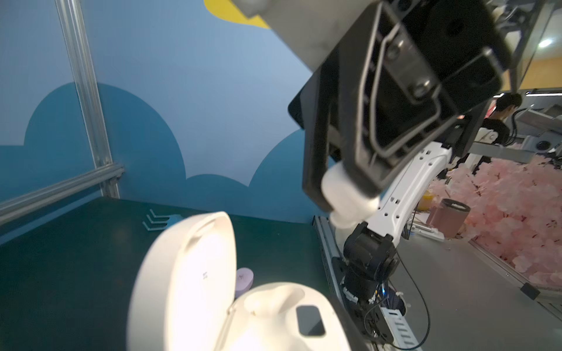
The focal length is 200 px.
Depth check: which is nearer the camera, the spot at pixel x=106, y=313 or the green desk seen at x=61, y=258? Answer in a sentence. Of the two, the spot at pixel x=106, y=313 and the green desk seen at x=61, y=258, the one nearest the camera is the spot at pixel x=106, y=313.
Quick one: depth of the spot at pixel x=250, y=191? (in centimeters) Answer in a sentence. The estimated depth of the spot at pixel x=250, y=191 from the camera is 68.1 cm.
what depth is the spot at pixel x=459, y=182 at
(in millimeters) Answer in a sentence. The camera sees the spot at pixel x=459, y=182 at a depth of 810 mm.
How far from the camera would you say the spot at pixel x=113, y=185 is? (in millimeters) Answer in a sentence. The spot at pixel x=113, y=185 lies at roughly 657 mm from the camera.
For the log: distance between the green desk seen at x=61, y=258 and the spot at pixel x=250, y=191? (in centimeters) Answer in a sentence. From the green desk seen at x=61, y=258 to the spot at pixel x=250, y=191 it is 46.9 cm.
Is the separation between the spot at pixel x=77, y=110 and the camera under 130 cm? Yes.
